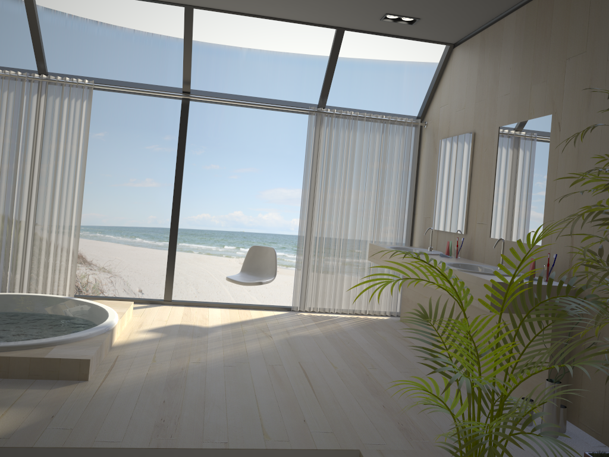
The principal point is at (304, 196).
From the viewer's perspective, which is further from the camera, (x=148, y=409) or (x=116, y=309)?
(x=116, y=309)

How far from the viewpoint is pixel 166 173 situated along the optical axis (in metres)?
15.1

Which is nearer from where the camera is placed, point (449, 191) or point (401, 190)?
point (449, 191)

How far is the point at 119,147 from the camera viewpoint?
48.0 ft

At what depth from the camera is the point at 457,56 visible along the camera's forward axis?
495cm

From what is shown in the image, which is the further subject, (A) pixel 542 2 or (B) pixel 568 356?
(A) pixel 542 2

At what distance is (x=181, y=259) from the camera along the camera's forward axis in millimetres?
15245

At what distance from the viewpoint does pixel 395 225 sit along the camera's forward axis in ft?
18.1

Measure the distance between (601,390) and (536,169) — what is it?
1436mm

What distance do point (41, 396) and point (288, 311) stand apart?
292 cm

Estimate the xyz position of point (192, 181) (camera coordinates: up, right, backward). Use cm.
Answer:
(46, -324, -1530)

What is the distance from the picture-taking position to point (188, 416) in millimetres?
2662

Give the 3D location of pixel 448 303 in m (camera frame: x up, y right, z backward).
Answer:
(-0.88, 1.20, -4.37)

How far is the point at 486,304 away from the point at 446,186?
3294 mm

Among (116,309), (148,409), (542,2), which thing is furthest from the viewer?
(116,309)

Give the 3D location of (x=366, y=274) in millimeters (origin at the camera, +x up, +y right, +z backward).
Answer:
(-802, 640, -5475)

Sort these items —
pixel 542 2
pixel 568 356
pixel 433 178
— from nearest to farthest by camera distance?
pixel 568 356
pixel 542 2
pixel 433 178

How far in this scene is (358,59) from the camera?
51.3ft

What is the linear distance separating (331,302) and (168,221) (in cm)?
1060

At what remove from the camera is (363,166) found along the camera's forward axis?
17.9ft

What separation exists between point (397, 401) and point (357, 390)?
0.27m

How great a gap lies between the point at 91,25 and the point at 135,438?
1402 centimetres

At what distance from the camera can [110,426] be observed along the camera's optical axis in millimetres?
2475
